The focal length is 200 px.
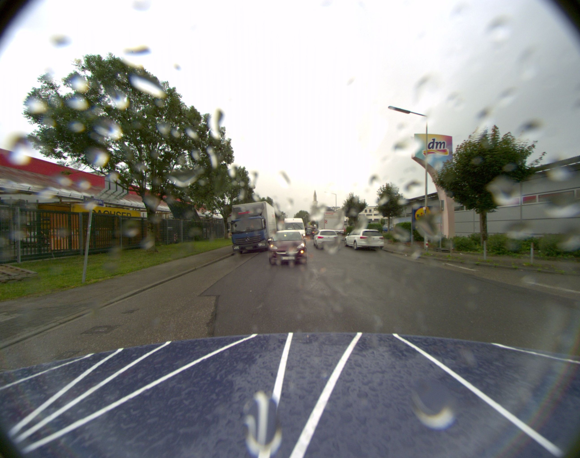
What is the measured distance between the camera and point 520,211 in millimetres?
14612

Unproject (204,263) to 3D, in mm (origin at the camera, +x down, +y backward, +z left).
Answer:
(1695, -10749, 4556)

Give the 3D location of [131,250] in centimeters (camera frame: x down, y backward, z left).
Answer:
(137, -1476, 1155)

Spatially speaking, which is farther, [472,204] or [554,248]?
[472,204]

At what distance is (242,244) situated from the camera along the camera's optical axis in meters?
13.5

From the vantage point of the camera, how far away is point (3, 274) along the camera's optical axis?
22.1 ft

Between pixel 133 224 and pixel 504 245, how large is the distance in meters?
22.1

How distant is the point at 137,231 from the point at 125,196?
19.3m

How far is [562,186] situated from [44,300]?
24033mm

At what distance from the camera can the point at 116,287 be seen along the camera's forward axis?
6.48 m

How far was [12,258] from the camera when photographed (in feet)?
27.8

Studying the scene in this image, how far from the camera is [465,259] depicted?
9.44 m

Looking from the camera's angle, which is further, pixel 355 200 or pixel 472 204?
pixel 355 200

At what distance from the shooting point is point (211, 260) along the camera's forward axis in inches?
465

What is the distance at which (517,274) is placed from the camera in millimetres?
6685

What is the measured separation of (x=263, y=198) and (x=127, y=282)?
4188cm

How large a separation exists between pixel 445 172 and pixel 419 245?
526 cm

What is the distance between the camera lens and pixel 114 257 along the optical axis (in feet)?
38.8

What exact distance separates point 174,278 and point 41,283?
11.9 ft

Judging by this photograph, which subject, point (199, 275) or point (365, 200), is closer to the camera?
point (199, 275)

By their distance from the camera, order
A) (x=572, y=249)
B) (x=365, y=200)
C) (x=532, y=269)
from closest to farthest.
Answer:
1. (x=532, y=269)
2. (x=572, y=249)
3. (x=365, y=200)

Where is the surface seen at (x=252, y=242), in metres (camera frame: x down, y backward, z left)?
(0.72, -13.43, 2.56)

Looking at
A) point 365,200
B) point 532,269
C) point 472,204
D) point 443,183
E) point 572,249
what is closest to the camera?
point 532,269
